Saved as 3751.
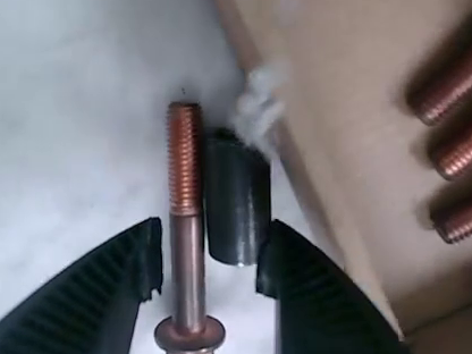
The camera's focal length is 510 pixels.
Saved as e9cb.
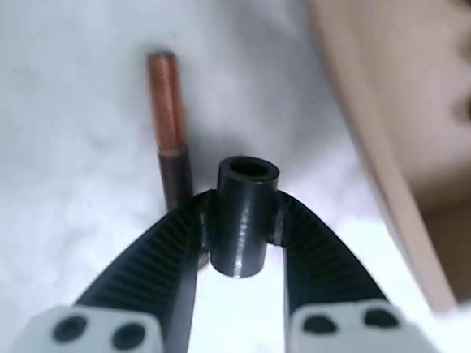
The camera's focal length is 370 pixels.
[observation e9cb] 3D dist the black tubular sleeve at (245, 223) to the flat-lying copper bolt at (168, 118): 4.0 centimetres
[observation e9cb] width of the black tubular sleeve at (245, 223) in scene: 1.9 centimetres
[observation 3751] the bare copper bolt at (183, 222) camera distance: 13.5 centimetres
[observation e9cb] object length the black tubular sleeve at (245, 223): 4.0 centimetres
